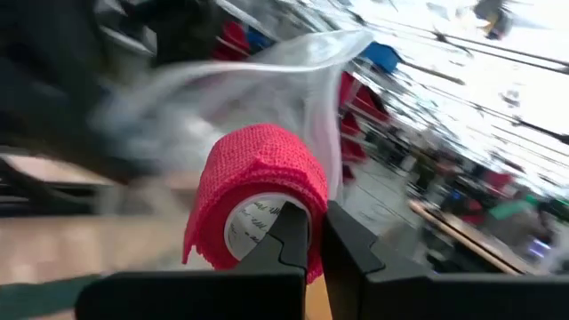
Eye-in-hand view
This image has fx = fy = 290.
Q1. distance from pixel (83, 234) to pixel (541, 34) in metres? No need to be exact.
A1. 4.4 m

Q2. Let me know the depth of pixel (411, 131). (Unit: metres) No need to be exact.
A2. 4.0 m

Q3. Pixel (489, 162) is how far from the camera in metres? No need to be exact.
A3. 3.5 m

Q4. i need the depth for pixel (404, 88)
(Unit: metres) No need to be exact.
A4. 4.0 m

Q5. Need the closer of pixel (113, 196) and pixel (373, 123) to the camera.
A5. pixel (113, 196)

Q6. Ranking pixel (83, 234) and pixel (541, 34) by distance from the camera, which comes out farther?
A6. pixel (541, 34)

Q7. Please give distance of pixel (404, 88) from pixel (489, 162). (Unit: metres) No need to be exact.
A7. 1.4 m

